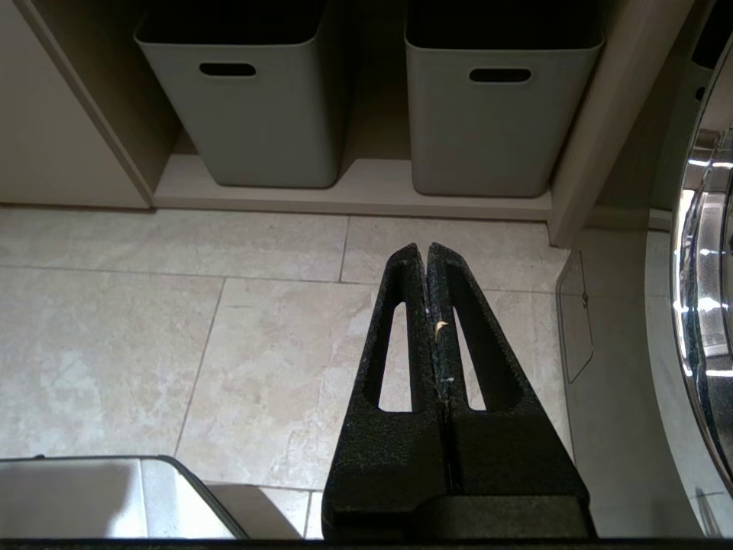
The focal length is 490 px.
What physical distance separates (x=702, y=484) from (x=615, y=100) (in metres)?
0.44

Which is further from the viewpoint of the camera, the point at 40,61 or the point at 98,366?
the point at 98,366

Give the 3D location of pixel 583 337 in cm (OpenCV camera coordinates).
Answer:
(28.2, 8.0, 62.8)

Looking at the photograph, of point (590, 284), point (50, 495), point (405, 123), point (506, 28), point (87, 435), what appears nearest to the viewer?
point (50, 495)

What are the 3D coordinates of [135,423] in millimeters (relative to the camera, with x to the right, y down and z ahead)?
(-333, 214, 724)

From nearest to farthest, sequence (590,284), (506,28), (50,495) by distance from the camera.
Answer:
(50,495) < (590,284) < (506,28)

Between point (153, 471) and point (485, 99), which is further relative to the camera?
point (485, 99)

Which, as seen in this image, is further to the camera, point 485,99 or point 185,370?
point 185,370

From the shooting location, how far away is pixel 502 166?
774 millimetres

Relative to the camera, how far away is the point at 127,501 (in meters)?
0.44

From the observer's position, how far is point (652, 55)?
52.1cm

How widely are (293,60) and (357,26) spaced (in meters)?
0.42

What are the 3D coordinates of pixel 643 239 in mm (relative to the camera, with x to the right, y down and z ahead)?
(267, -35, 464)

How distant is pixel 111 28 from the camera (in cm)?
75.1

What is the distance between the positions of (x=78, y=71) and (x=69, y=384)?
0.46 metres

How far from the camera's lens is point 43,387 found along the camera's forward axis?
76.4cm

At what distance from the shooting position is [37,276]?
0.87 meters

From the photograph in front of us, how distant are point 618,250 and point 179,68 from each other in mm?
612

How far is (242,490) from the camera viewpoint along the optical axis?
2.188 ft

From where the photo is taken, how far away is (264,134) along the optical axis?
30.46 inches

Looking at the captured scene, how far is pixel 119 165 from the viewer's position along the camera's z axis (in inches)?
32.19

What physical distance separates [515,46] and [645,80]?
1.142 ft

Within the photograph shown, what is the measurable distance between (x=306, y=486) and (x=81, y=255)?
0.58 m
